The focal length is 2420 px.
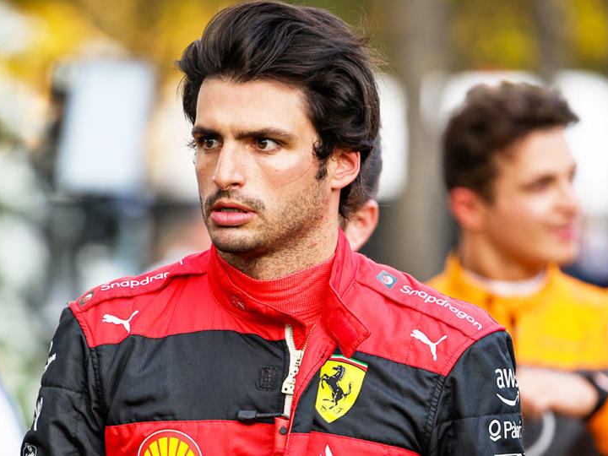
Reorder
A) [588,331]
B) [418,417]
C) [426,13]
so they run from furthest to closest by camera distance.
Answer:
[426,13] > [588,331] > [418,417]

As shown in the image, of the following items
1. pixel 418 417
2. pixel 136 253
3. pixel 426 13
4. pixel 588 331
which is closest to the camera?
pixel 418 417

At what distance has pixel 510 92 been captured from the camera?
10.3 metres

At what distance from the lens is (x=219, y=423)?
603 centimetres

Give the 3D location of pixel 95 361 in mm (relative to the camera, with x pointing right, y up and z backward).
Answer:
(-528, -340, -6141)

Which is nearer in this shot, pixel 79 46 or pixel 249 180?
pixel 249 180

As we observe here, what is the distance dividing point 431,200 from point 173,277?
26.9 meters

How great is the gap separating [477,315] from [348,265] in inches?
16.4

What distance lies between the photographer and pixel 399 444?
5935 mm

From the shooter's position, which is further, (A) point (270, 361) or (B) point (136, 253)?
(B) point (136, 253)

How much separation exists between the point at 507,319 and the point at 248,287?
140 inches

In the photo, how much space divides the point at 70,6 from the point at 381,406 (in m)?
33.5

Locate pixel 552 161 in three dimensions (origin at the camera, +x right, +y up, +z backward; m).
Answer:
(1.01, 0.27, -9.85)

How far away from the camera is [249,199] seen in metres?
6.14

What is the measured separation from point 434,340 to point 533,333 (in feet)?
11.2

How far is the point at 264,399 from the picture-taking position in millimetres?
6074

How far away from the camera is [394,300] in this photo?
6424mm

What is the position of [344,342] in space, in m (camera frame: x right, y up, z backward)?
(0.10, -0.29, -6.18)

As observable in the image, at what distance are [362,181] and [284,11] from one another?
0.71 m

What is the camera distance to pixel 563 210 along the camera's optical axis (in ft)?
31.9

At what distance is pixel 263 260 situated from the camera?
6.36 m

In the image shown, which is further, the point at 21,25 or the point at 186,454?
the point at 21,25

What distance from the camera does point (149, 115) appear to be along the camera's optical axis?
61.9ft
